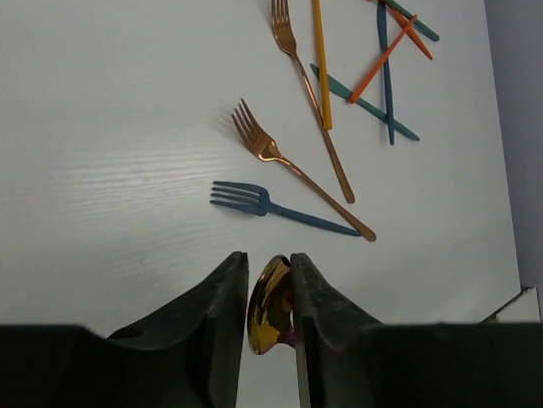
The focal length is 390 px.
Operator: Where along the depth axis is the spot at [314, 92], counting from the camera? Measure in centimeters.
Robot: 37.2 cm
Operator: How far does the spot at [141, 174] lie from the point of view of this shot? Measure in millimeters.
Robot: 257 mm
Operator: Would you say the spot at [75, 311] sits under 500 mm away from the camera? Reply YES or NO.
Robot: YES
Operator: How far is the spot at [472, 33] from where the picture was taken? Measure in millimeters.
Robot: 631 mm
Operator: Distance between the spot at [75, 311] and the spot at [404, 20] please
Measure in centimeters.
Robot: 47.7 cm
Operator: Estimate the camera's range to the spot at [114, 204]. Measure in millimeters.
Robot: 244 mm
